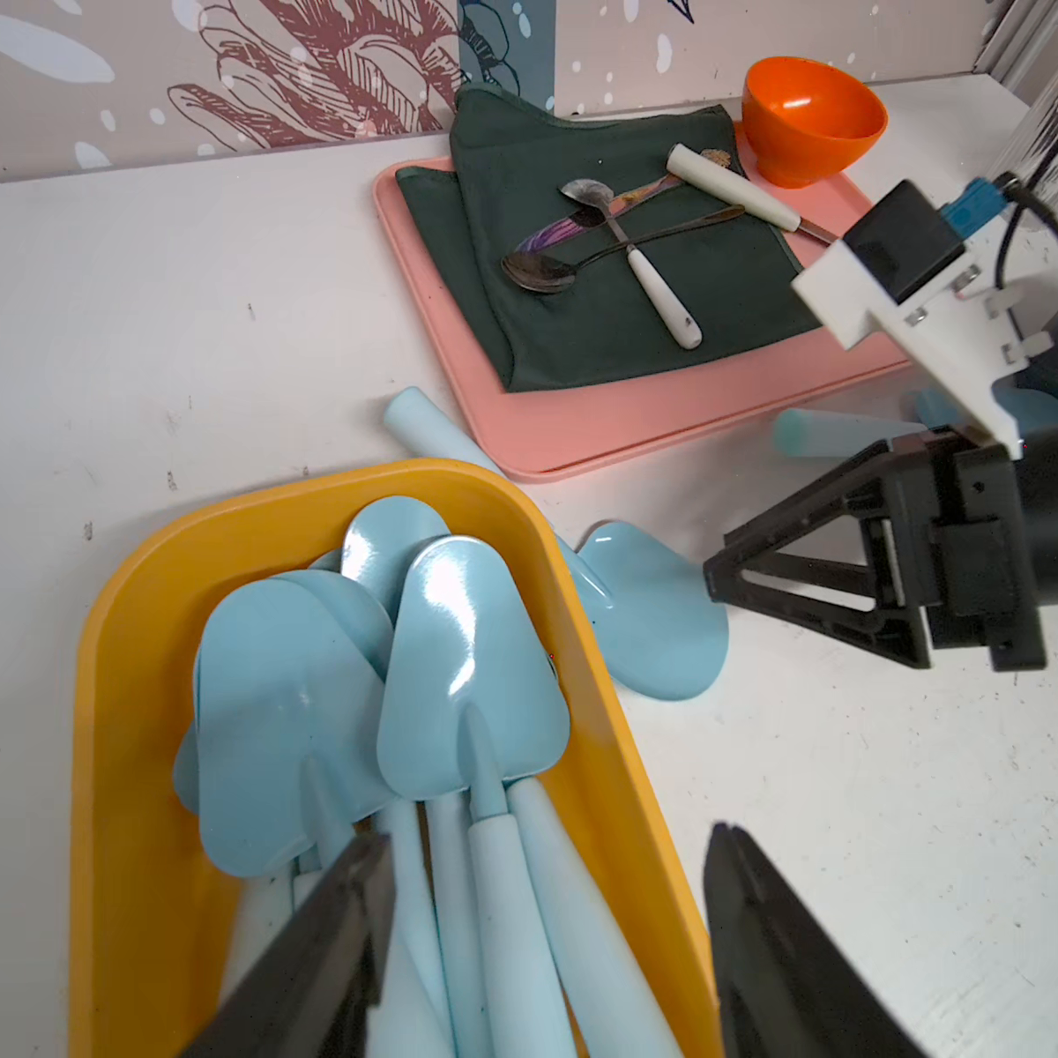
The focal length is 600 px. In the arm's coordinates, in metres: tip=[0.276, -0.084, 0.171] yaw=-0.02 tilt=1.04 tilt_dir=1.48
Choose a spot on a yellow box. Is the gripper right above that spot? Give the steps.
Yellow box: at (108, 732)
Where the gripper would land: (505, 888)
Gap right in the image: about -0.128 m
Gap up in the image: about 0.038 m
Image right, in the arm's axes = (cos(yaw), sin(yaw)) = (cos(-0.02), sin(-0.02)) = (1.000, -0.020)
Image up, in the arm's axes = (-sin(yaw), cos(yaw)) = (0.020, 1.000)
Move = gap right * image right + gap up * image up = -0.128 * (1.000, -0.020) + 0.038 * (0.020, 1.000) = (-0.127, 0.041) m
Target = tip + move = (0.276, -0.084) + (-0.127, 0.041) = (0.149, -0.043) m
Distance to move = sqrt((-0.127)^2 + 0.041^2) = 0.133 m
Lined up (within 0.02 m)? 0.133 >= 0.02, so no
